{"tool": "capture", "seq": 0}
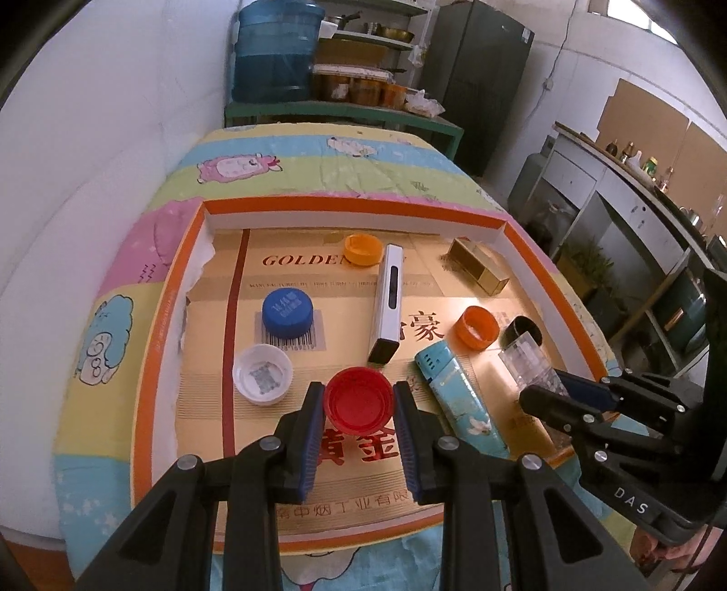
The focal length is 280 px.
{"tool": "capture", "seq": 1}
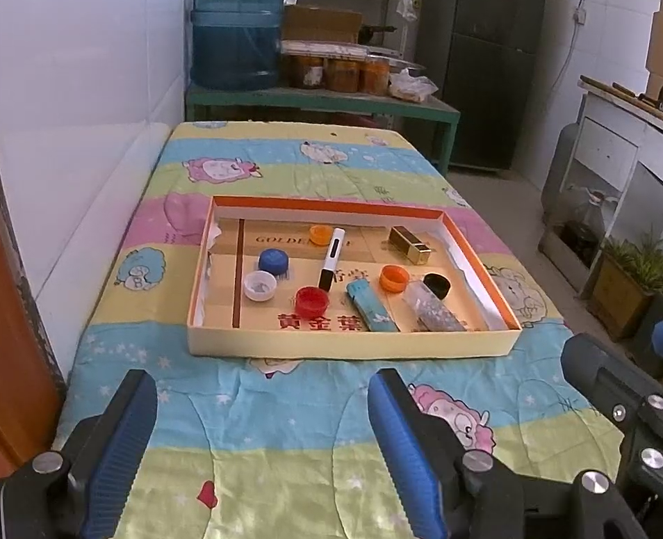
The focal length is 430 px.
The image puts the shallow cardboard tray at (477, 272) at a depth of 45.7 centimeters.
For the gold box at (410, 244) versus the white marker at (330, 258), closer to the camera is the white marker.
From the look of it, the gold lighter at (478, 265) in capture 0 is 21.9 centimeters from the camera.
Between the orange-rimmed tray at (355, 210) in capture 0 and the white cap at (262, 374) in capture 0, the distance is 15.8 centimeters.
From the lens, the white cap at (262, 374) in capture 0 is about 13.4 centimeters away.
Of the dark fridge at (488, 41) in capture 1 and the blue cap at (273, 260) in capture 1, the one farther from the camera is the dark fridge.
